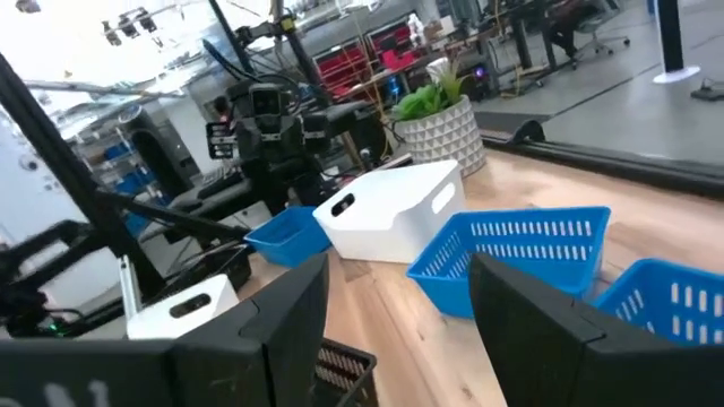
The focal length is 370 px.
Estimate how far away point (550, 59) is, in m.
3.944
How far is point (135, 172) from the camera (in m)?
3.278
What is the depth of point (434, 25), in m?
3.610
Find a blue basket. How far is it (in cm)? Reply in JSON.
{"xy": [546, 241], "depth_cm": 35.3}
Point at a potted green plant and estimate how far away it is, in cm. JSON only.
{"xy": [436, 126], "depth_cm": 62.8}
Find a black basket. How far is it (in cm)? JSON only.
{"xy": [345, 363], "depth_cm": 29.3}
